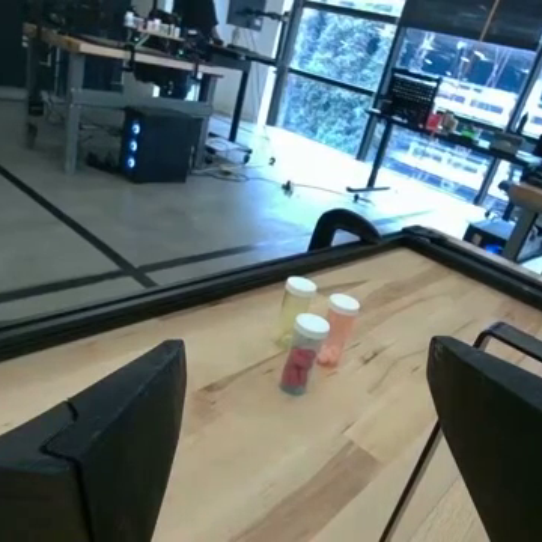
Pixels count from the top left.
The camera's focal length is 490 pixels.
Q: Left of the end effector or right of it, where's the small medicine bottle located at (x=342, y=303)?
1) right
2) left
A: 1
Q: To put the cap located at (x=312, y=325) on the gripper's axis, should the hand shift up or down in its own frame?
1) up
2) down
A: 2
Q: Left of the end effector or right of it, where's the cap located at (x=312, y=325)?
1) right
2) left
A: 1
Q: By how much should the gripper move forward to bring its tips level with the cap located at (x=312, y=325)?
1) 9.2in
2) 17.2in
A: 1
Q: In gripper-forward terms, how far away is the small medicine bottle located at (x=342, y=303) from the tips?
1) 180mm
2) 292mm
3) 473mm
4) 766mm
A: 2
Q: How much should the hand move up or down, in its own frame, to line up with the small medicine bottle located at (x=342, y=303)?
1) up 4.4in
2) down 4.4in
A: 2
